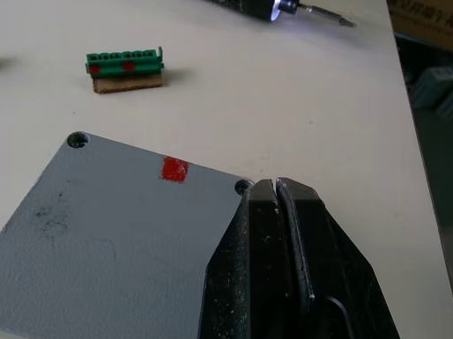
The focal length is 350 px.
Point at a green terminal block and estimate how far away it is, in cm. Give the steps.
Pixel: (128, 63)
Edges: (85, 67), (161, 60)
Span in pixels = sqrt((161 - 85)**2 + (67 - 60)**2) = 76 px
Real span ~ 4.6 cm
Depth = focal length * real span / span in pixels = 350 * 4.6 / 76 = 21.2 cm
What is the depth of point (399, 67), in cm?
31.3
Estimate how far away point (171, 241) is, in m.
0.12
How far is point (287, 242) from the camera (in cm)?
6.9
